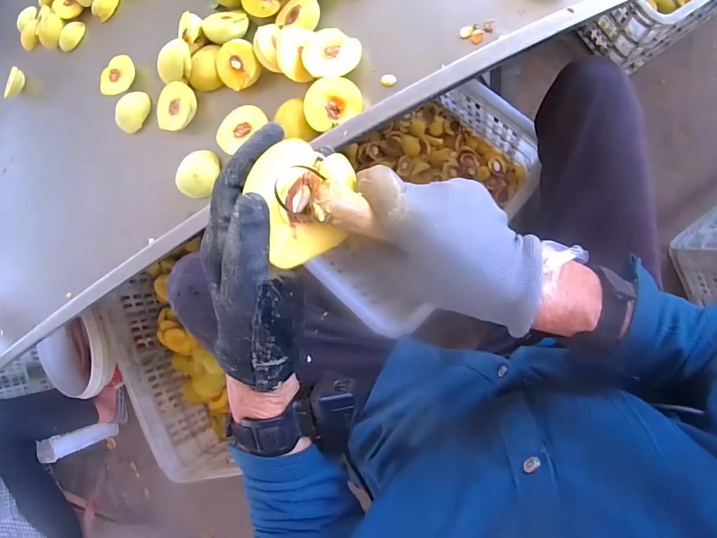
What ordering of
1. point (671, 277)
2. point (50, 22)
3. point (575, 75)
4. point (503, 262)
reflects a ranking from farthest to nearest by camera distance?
point (671, 277) → point (50, 22) → point (575, 75) → point (503, 262)

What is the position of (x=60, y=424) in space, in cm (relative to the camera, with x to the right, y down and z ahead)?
(-74.1, 40.9, 85.9)

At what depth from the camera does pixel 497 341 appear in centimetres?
44.4

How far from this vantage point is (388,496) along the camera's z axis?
290 millimetres

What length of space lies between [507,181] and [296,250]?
22.45 inches

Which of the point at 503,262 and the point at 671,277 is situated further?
the point at 671,277

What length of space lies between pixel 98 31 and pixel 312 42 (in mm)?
487

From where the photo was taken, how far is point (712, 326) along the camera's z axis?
233 millimetres

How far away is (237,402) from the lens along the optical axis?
29.4 centimetres

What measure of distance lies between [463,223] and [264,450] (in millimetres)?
217

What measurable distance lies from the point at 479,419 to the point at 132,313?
2.526 feet

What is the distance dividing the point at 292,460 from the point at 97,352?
70.9 cm

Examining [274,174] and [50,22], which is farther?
[50,22]

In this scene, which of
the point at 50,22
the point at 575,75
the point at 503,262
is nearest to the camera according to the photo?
the point at 503,262

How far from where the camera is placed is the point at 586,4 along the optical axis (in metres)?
0.349

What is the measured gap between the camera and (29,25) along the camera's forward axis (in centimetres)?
63.8

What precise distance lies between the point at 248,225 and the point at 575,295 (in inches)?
7.85

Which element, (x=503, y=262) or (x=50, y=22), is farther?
(x=50, y=22)

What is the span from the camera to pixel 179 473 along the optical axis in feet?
2.460

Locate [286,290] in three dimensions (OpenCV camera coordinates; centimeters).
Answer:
(-4.8, 1.5, 29.1)

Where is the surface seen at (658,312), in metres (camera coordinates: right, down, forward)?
(0.198, 0.034, 0.241)

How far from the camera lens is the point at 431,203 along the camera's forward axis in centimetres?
24.4

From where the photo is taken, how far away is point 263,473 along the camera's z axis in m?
0.312
